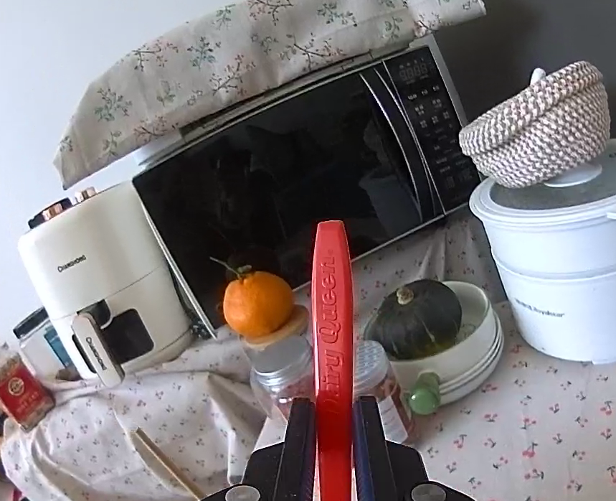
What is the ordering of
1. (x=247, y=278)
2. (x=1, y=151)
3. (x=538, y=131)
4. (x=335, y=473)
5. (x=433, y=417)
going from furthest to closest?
(x=1, y=151), (x=247, y=278), (x=433, y=417), (x=538, y=131), (x=335, y=473)

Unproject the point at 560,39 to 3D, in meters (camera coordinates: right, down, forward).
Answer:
(0.357, -0.319, 0.516)

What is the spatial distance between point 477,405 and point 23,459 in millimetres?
733

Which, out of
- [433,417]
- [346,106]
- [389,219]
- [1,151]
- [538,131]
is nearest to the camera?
[538,131]

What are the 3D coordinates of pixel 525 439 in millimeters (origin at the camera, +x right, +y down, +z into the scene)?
(201, 172, 346)

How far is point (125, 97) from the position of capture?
491 mm

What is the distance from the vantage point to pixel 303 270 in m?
0.61

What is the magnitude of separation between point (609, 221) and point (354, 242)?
1.174 feet

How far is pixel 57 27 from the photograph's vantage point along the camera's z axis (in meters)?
0.75

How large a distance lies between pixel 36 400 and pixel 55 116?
565 millimetres

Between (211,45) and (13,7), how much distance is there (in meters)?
0.66

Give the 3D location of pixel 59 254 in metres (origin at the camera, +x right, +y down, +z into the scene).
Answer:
(-0.375, -0.003, 0.592)

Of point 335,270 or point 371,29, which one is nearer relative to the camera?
point 335,270

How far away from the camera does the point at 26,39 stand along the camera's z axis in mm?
746

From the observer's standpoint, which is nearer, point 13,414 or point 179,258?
point 179,258

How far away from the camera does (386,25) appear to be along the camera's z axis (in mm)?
521

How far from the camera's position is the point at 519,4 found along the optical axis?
1.820 feet

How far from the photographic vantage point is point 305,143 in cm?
56.6

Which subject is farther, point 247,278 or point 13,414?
point 13,414

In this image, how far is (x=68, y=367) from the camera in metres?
0.71

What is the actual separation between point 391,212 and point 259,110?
0.751 feet

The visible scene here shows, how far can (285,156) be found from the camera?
566 millimetres

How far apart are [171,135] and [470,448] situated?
493 millimetres
